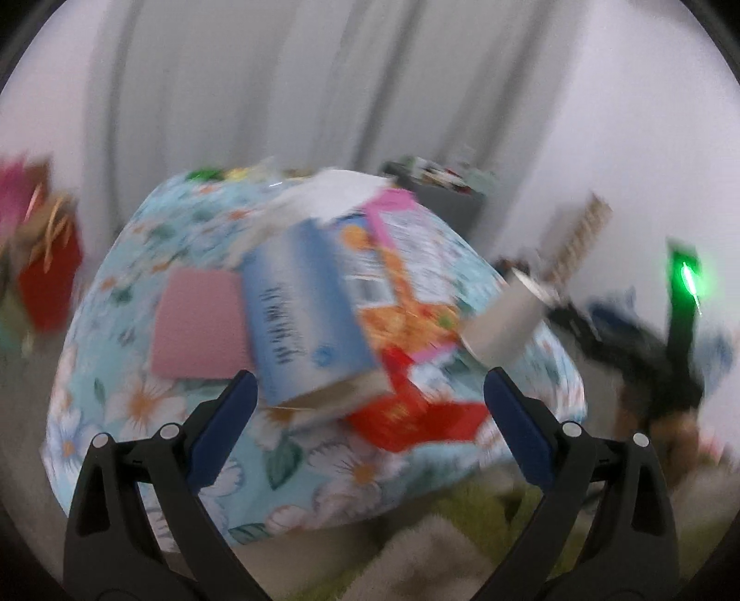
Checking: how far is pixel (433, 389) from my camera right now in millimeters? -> 224 millimeters.
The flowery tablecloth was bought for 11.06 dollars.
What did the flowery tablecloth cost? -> 11.06 dollars
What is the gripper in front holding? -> Nothing, it's open
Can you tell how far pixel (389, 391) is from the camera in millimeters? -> 156 millimeters.
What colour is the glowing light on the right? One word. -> Green
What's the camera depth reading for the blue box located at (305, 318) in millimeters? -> 178 millimeters.
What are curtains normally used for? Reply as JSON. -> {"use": "covering windows"}
